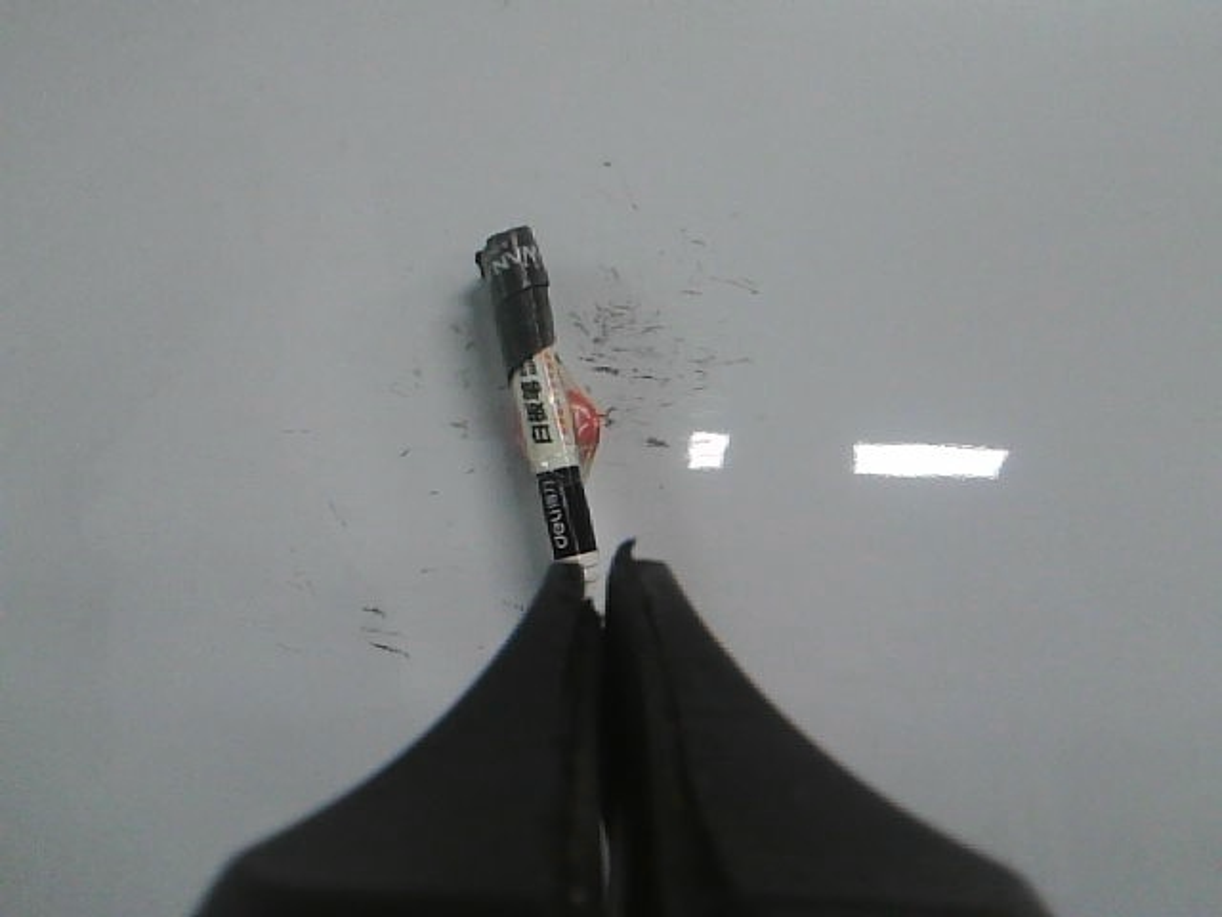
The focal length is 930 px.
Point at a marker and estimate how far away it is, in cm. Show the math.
Location: (558, 419)
Edges: (508, 230), (597, 572)
Span in pixels = √((597 − 508)² + (572 − 230)²) = 353 px
Actual span ≈ 11.4 cm
Depth = focal length × actual span / span in pixels = 930 × 11.4 / 353 = 30.0 cm
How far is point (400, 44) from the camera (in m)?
0.337
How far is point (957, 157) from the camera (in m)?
0.333
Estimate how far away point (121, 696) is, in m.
0.320
